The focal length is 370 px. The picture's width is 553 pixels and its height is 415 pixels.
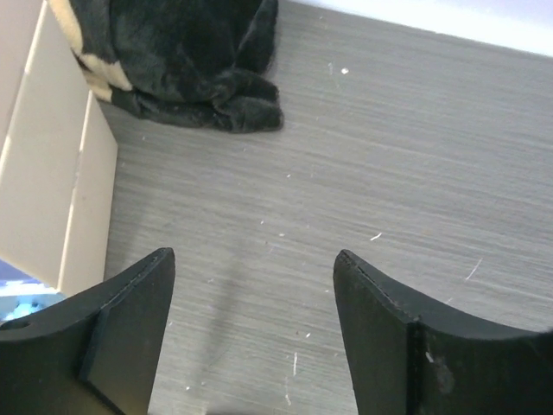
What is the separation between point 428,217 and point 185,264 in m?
0.237

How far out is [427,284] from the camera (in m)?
0.342

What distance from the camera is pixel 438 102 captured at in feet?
1.446

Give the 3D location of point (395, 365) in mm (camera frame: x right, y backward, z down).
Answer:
(27, -86, 36)

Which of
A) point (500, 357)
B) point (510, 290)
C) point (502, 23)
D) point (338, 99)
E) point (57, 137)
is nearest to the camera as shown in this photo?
point (500, 357)

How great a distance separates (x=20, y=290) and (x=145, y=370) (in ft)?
0.545

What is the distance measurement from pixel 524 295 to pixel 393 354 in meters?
0.334

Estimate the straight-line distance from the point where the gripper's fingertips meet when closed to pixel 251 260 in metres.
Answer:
0.183

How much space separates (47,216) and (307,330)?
0.209 meters

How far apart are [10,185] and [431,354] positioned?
20.4cm

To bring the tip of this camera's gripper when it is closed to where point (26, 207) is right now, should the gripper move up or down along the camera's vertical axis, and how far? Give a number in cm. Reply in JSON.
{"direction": "up", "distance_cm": 2.0}

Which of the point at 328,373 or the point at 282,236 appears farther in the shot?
the point at 282,236

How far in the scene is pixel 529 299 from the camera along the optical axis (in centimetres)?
34.8

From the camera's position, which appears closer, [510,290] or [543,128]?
[510,290]

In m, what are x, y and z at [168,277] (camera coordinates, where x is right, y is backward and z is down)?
(-0.041, -0.140, 0.027)

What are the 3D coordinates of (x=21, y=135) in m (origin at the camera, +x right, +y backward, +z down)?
(-0.138, -0.195, -0.039)

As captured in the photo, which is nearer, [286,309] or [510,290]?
[286,309]

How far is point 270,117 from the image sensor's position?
1.241 feet

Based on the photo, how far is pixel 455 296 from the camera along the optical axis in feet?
1.117

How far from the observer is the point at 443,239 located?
36.5 cm

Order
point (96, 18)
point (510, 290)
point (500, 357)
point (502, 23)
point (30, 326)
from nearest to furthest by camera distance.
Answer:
point (500, 357)
point (30, 326)
point (96, 18)
point (510, 290)
point (502, 23)

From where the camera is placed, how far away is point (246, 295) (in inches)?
12.41

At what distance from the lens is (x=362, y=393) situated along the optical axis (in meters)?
0.113

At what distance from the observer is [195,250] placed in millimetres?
329

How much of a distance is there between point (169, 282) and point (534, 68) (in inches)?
21.33

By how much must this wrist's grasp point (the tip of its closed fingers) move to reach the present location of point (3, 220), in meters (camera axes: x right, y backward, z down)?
(-0.125, -0.028, -0.014)

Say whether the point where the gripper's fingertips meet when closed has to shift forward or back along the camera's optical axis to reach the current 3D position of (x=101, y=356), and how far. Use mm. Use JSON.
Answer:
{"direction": "back", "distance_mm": 68}
